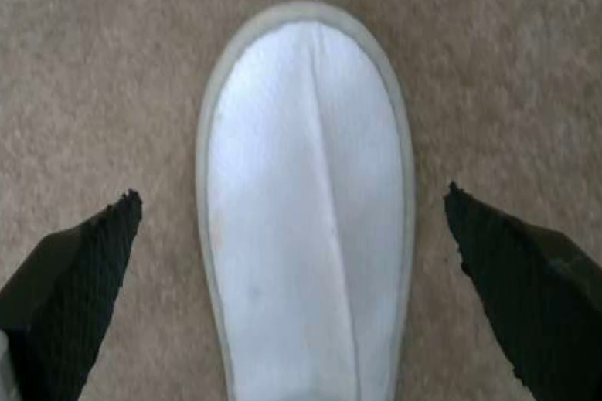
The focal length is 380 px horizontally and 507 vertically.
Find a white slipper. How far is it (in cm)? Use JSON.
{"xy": [307, 236], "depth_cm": 17.3}
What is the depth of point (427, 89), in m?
0.199
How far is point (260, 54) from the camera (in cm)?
17.5
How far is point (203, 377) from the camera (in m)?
0.226
